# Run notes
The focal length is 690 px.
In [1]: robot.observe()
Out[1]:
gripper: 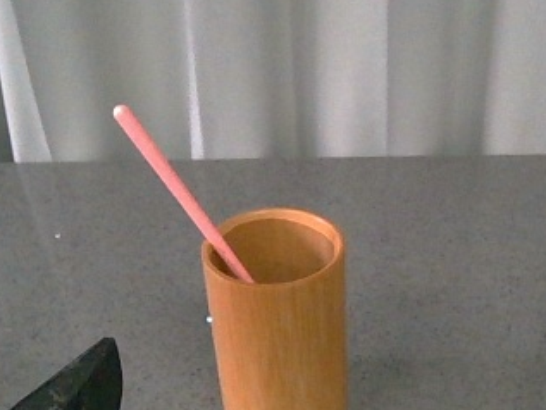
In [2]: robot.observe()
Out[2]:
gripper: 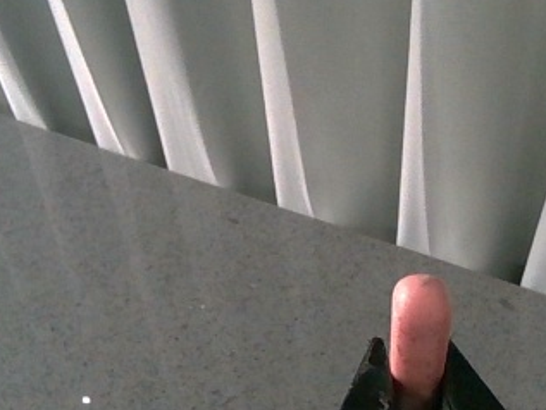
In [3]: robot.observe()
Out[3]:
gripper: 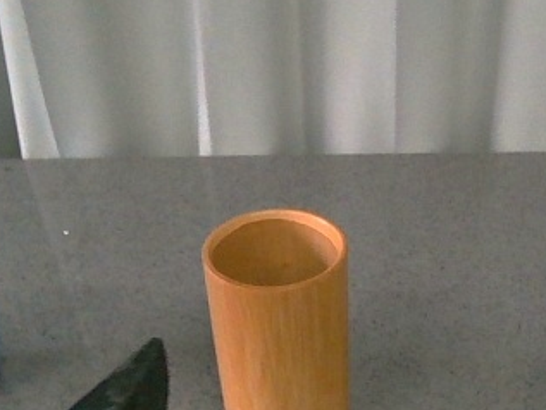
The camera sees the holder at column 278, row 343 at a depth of 0.361 metres.
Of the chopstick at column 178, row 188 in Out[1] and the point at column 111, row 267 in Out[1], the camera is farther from the point at column 111, row 267 in Out[1].
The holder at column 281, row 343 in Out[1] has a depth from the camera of 0.362 metres.
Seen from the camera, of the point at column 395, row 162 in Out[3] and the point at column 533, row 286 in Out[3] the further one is the point at column 395, row 162 in Out[3].
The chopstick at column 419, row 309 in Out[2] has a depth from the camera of 0.084 metres.
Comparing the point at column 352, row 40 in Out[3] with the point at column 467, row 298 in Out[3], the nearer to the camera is the point at column 467, row 298 in Out[3].
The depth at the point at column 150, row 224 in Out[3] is 0.653 metres.
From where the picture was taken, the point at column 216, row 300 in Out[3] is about 0.369 metres away.
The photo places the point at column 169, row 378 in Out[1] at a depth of 0.476 metres.
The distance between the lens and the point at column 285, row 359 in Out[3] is 0.366 metres.
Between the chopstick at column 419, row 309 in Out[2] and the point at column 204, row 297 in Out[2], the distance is 0.532 metres.
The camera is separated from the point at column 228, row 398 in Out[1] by 0.404 metres.
